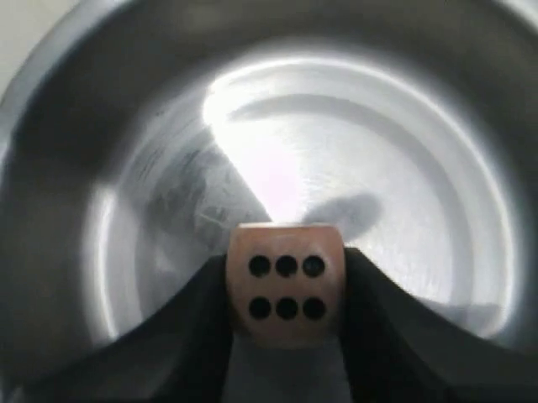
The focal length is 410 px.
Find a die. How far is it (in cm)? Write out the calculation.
Pixel: (284, 270)
Endpoints: (285, 227), (285, 348)
Size in the image = 348 - 227 = 121 px
Physical size ≈ 3.1 cm
Depth = focal length · physical size / size in the image = 410 · 3.1 / 121 = 10.5 cm
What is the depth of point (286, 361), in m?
0.140
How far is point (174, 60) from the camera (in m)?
0.136
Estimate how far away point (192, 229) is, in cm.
14.5
